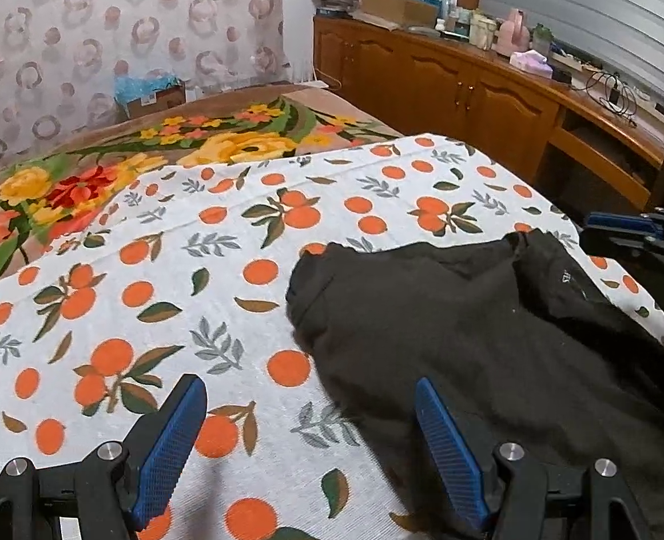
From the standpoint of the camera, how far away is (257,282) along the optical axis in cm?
20.0

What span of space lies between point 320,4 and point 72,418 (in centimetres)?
219.9

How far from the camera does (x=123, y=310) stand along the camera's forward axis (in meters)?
0.178

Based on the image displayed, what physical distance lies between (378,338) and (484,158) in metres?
0.282

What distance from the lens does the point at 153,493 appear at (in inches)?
2.41

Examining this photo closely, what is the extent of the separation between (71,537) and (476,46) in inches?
70.54

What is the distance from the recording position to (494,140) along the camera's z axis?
1168mm

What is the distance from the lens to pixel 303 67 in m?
1.883

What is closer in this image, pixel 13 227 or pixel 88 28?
pixel 13 227

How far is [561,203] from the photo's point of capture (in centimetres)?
123.0

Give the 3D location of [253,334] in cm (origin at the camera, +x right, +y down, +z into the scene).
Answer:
(-4.0, 3.3, 17.6)

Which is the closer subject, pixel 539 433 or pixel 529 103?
pixel 539 433

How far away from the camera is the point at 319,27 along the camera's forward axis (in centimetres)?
170.7

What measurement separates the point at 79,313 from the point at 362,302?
0.549 ft

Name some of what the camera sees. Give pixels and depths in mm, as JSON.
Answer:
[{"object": "orange-print sheet", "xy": [182, 308], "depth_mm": 183}, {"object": "wooden cabinet", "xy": [468, 85], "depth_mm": 1158}]

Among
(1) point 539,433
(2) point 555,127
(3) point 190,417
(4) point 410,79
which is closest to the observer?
(3) point 190,417

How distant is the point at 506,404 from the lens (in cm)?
12.9

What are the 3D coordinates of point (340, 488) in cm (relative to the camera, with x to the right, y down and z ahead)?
(0.5, 9.0, 12.6)
